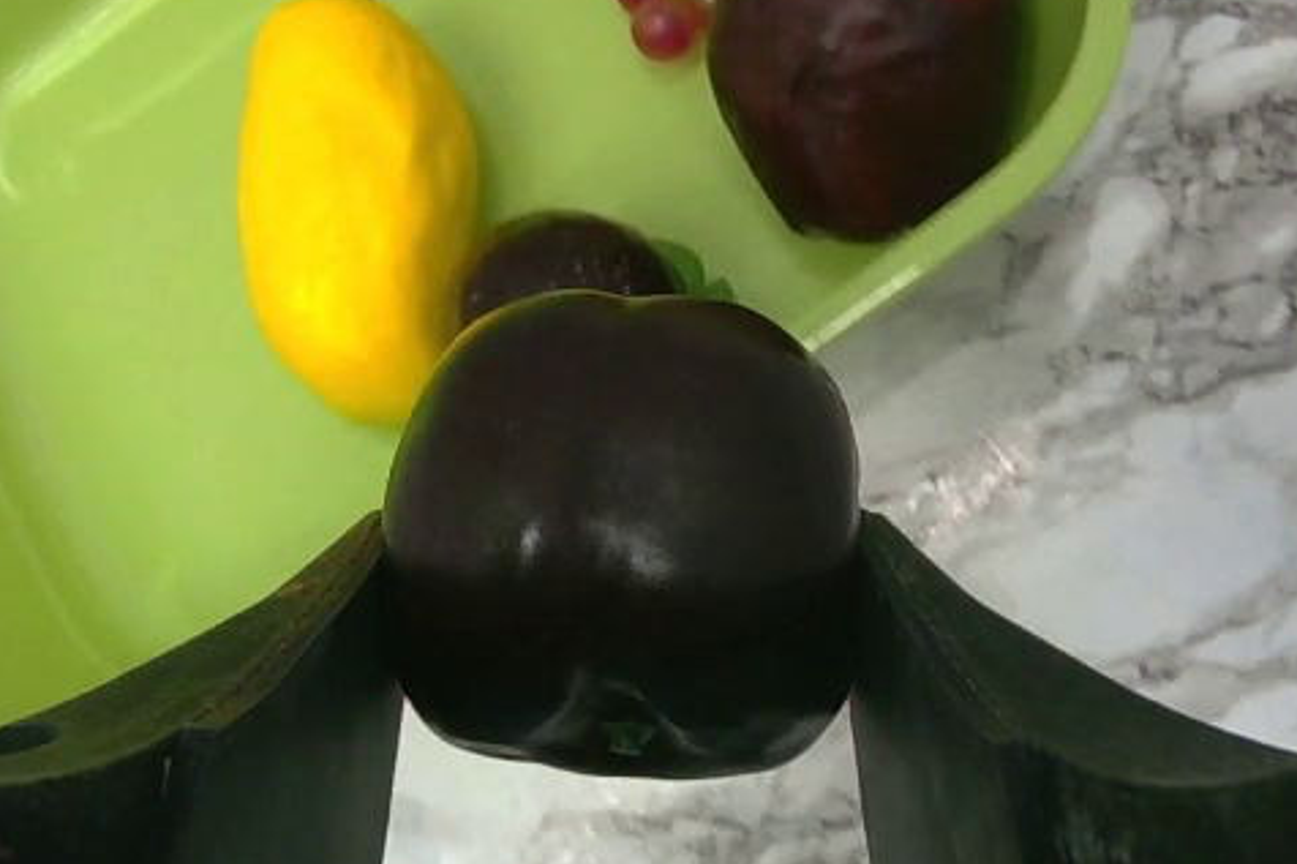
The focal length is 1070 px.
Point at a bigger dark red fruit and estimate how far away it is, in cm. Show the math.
Pixel: (865, 34)
Endpoints: (712, 79), (1014, 51)
Size in pixels = √((1014 − 712)² + (79 − 51)²) = 303 px
Actual size ≈ 7.0 cm
Depth = focal length × actual size ÷ size in pixels = 1070 × 7.0 ÷ 303 = 24.7 cm
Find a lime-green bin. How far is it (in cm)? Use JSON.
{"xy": [64, 461], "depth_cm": 33.6}
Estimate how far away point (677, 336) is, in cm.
12.6
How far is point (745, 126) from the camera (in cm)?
25.9
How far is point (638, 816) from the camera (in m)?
0.28
